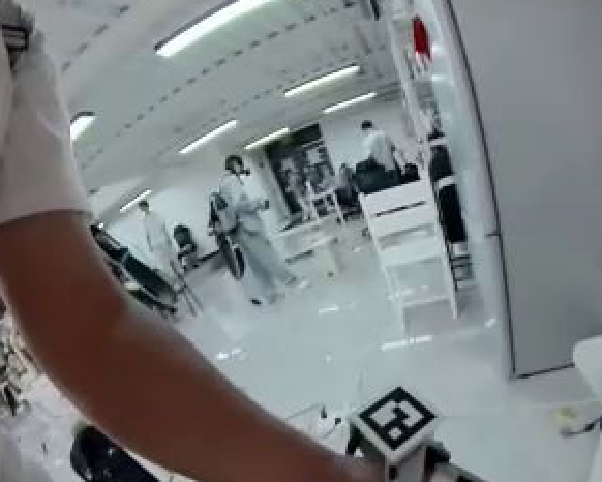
- Work out how far the surface at x=340, y=114 is from the camera's viewpoint. Report lengths in centimeters. Just the number.
= 527
- How far is the surface at x=338, y=305 from the surface at x=340, y=114 (centimeters)? Just the number.
= 368
- Compute the depth of the surface at x=478, y=358 in camera coordinates. Report lengths in centimeters. Just the number.
= 128
- The surface at x=596, y=212 — depth (centimeters)? Just the number.
= 80
- Which of the surface at x=348, y=274 and the surface at x=474, y=315 is the camera farther from?
= surface at x=348, y=274
- Is the surface at x=338, y=305 less than 370 centimetres away from where the picture was taken? Write 1 for yes and 0 for no.
= 1
- Along the viewing direction, how far away is the surface at x=313, y=89 (centimeters)? Just the number.
= 532
